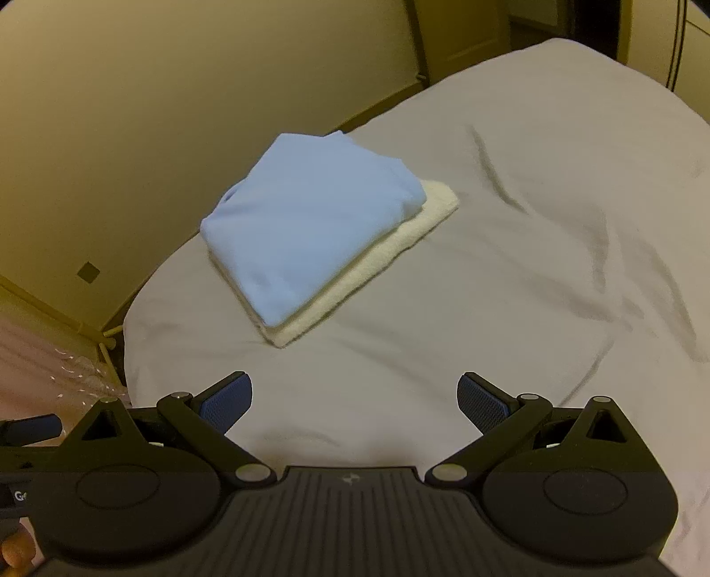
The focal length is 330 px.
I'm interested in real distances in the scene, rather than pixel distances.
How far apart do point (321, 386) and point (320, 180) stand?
0.848ft

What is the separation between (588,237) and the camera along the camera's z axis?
13.83 inches

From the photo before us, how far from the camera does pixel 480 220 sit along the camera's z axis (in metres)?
0.414

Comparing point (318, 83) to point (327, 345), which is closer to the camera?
point (327, 345)

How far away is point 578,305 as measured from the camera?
331 millimetres

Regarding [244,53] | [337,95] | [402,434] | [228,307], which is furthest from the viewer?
[337,95]

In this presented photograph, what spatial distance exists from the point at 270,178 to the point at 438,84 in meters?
0.431

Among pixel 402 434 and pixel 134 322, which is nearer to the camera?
pixel 402 434

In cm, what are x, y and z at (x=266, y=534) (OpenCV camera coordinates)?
(-1.5, 3.6, 4.1)

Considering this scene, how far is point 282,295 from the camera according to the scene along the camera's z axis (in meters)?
0.362

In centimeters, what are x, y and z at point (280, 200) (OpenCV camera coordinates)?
(-10.0, -13.5, 39.7)

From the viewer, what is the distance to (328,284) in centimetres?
39.2

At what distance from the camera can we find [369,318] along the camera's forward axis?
0.405 m

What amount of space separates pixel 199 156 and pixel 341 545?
4.351 ft

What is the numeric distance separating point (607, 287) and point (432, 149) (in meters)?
0.339

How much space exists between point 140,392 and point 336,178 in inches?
17.21

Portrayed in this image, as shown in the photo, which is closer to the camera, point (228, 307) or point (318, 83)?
point (228, 307)

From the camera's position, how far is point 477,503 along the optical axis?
4.9 cm

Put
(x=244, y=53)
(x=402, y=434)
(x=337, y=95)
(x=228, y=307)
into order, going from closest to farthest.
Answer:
(x=402, y=434) < (x=228, y=307) < (x=244, y=53) < (x=337, y=95)

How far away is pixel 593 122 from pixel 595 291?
1.192 feet

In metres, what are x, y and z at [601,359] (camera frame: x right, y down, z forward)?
(0.280, 0.061, 0.300)

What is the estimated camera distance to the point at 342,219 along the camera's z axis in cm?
37.9

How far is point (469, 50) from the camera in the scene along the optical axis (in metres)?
1.140
